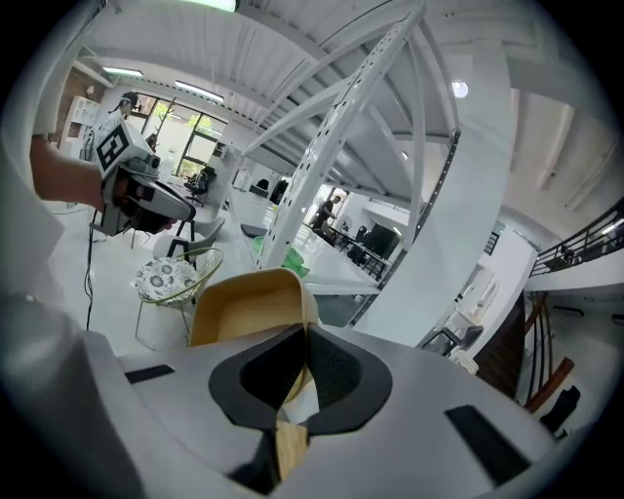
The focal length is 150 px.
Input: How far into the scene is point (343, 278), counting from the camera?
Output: approx. 53 cm
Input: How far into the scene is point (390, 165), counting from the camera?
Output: approx. 42 cm
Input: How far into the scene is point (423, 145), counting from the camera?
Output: approx. 30 cm
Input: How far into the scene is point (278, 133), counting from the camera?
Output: approx. 50 cm
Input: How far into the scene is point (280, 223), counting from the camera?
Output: approx. 23 cm
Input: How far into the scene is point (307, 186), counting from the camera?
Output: approx. 20 cm
